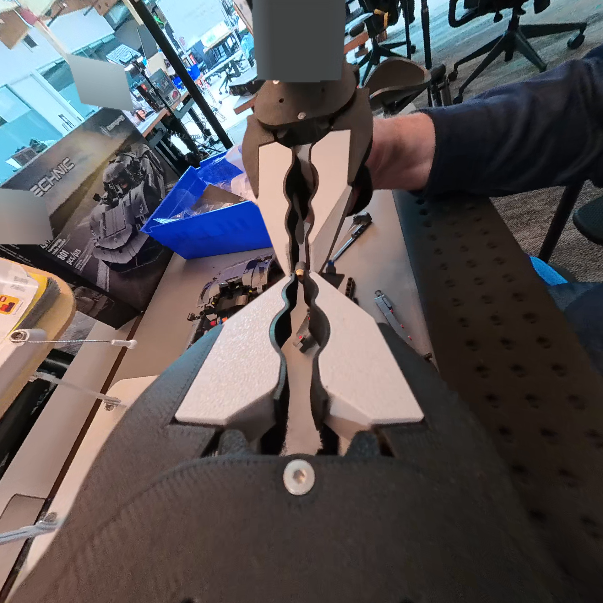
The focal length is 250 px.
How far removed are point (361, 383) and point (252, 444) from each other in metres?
0.036

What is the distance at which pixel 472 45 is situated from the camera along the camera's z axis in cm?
196.2

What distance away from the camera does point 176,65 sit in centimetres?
115.7

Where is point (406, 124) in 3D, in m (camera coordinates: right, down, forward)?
(0.104, -0.174, 0.249)

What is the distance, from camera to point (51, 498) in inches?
13.67

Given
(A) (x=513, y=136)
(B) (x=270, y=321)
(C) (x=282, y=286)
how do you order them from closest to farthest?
1. (B) (x=270, y=321)
2. (C) (x=282, y=286)
3. (A) (x=513, y=136)

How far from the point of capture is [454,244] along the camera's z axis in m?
0.271

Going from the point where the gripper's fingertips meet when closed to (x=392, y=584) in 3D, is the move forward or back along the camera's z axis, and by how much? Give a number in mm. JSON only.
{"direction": "back", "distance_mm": 114}

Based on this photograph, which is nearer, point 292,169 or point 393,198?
point 292,169

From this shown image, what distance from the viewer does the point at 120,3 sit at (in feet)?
14.592

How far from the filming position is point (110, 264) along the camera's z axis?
0.477 metres

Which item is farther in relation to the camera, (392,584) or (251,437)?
(251,437)

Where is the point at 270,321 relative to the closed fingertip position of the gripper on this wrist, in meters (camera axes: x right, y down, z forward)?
(-0.012, 0.023, -0.056)

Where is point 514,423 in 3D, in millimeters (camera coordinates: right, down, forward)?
(146, 84, 174)

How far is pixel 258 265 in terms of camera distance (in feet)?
1.197

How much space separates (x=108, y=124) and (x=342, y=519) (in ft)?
2.437

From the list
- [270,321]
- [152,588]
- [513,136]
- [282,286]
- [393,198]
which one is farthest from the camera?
[393,198]

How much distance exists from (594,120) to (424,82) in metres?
0.227

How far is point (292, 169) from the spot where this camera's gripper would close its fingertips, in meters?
0.075

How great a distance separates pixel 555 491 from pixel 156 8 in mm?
6375

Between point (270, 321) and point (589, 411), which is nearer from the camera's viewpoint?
point (270, 321)

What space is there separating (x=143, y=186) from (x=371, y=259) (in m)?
0.545

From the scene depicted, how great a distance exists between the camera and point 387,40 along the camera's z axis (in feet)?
8.689

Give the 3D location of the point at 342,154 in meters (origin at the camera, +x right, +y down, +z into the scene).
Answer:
(0.026, -0.093, 0.159)

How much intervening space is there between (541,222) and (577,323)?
1.004m

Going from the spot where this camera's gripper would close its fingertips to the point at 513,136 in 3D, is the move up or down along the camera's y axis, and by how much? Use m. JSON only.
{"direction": "up", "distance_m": 0.144}

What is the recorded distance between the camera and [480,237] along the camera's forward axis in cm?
26.3
